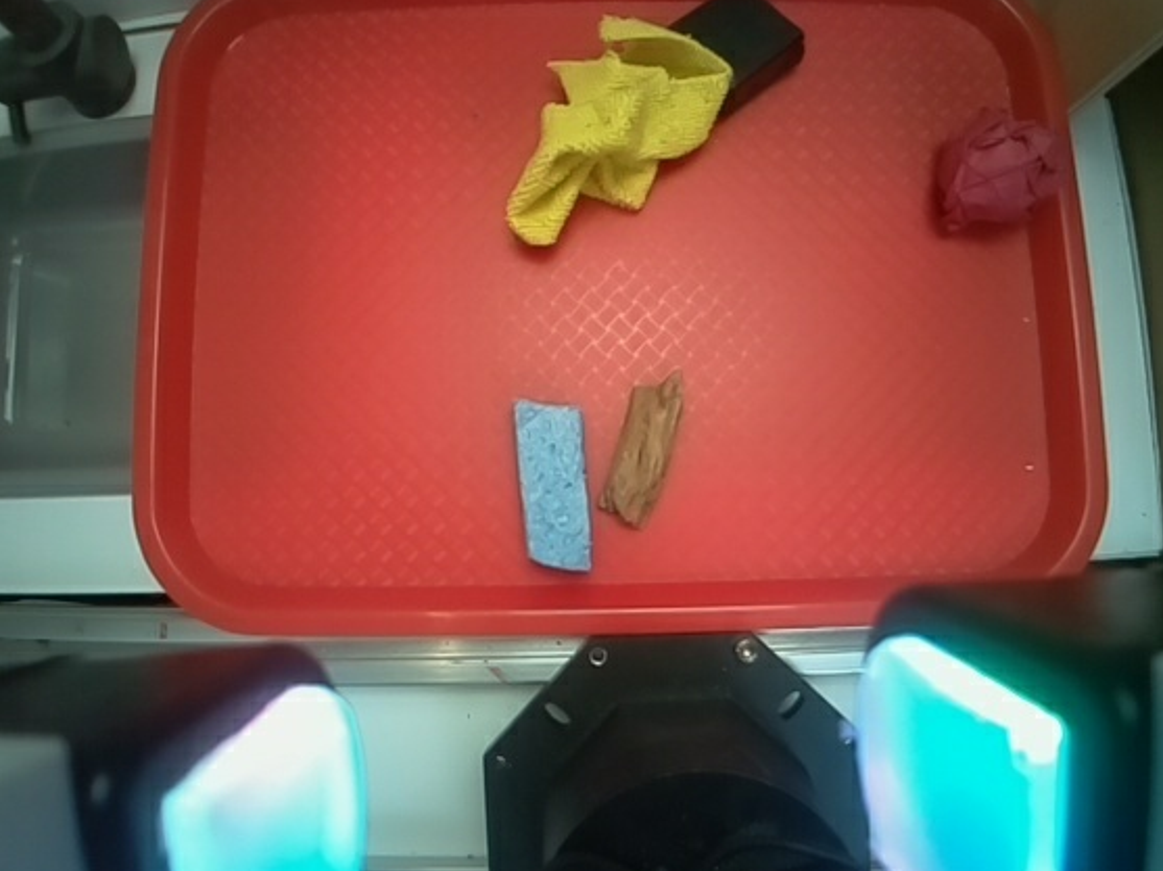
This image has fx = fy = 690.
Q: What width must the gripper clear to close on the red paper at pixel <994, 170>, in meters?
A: roughly 0.050m
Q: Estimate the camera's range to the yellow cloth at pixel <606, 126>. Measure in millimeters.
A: roughly 277mm
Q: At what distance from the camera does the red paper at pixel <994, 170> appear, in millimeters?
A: roughly 275mm
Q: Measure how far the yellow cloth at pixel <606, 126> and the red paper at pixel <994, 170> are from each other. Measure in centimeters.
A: roughly 16.1cm
